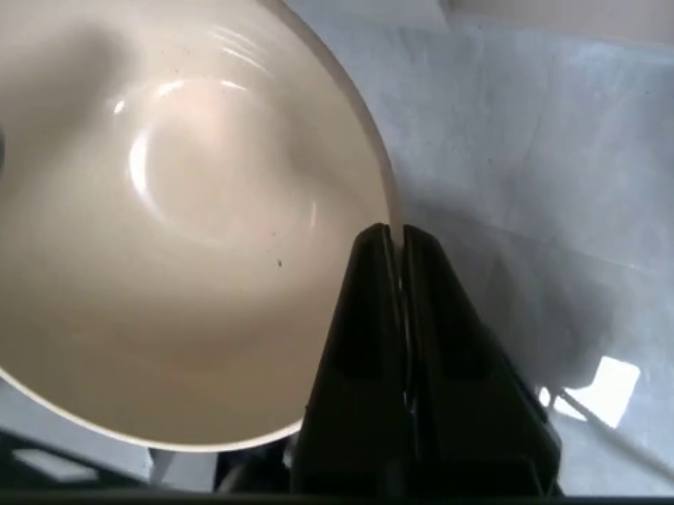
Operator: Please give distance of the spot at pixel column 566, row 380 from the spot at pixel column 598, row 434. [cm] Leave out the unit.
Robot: 9.1
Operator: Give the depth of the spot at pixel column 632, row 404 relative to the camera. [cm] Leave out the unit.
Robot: 61.4
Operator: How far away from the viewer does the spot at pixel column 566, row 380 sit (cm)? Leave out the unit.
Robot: 64.3
